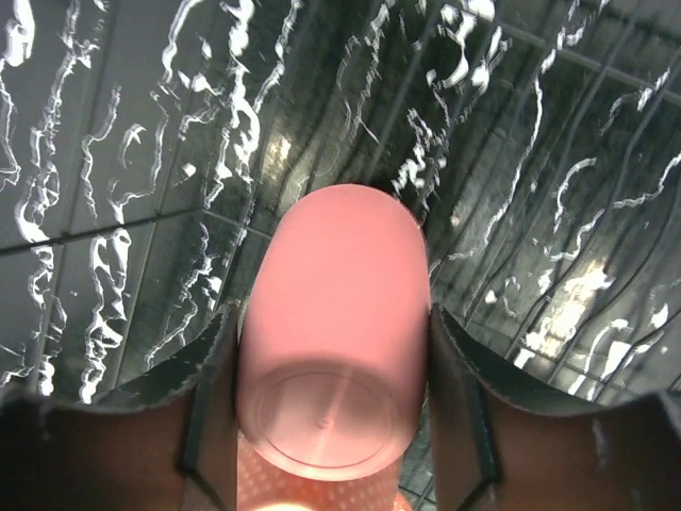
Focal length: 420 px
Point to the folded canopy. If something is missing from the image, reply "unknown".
unknown

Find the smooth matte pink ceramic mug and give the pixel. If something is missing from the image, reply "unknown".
332,352

